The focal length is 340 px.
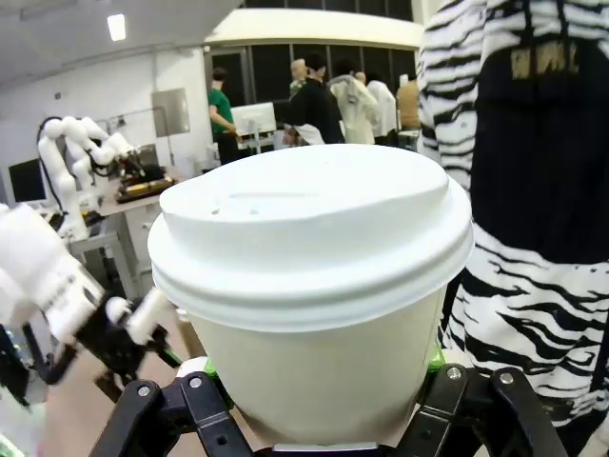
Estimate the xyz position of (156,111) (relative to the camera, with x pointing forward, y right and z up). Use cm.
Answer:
(558.8, -265.9, 223.5)

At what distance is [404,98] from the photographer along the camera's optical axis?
175.93 inches

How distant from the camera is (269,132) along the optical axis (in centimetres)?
532.4

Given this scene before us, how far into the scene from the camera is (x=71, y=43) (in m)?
3.374

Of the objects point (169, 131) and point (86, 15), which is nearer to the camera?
point (86, 15)

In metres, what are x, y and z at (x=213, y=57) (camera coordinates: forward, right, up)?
(5.699, -1.680, 3.306)

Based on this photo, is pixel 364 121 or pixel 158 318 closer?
pixel 158 318

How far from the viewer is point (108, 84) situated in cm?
500.6

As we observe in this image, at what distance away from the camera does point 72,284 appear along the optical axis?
359 mm

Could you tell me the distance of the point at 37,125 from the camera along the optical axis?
4566 millimetres

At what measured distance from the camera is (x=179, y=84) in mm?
5638

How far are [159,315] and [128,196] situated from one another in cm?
176.4

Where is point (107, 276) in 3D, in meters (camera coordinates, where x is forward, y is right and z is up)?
(2.393, -1.536, -0.314)

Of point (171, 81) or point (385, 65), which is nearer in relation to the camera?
point (171, 81)

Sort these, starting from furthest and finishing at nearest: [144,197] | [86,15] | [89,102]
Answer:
[89,102]
[86,15]
[144,197]

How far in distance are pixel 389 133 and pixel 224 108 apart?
2.189m

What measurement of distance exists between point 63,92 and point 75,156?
3.857m

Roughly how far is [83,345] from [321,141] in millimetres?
2740

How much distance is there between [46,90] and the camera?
4456mm

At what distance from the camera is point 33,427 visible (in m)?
0.549

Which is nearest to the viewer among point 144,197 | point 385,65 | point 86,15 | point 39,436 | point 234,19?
point 39,436

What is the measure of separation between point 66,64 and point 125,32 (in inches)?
63.85

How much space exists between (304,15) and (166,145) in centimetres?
374.9
